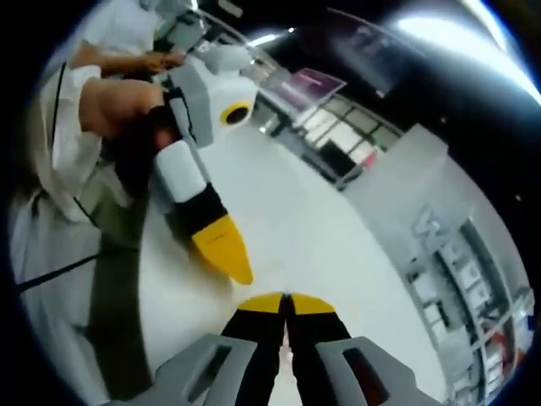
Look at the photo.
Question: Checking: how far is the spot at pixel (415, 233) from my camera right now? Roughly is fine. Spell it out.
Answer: two hundred thirteen centimetres

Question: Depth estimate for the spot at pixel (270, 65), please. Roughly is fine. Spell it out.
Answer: four hundred fifteen centimetres

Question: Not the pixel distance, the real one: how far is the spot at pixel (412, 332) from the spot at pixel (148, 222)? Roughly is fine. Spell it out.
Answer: eighty centimetres

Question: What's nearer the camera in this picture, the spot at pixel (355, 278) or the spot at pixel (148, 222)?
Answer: the spot at pixel (148, 222)

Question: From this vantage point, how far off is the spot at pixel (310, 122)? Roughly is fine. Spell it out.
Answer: four hundred sixty-four centimetres

